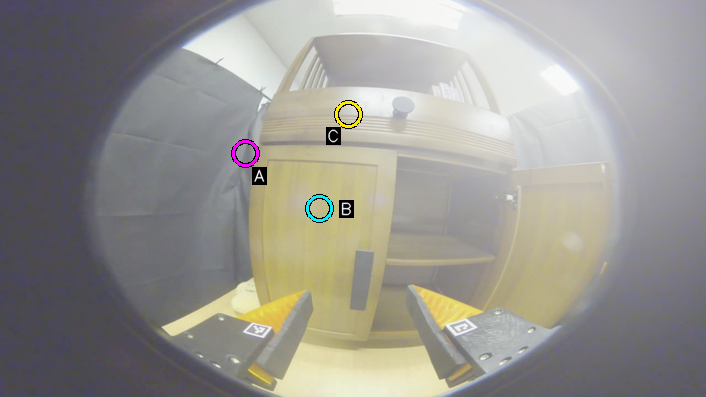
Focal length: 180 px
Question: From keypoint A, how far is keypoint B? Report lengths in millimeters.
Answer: 1205 mm

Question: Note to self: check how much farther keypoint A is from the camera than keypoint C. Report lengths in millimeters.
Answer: 823 mm

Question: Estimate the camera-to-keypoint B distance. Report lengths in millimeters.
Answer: 310 mm

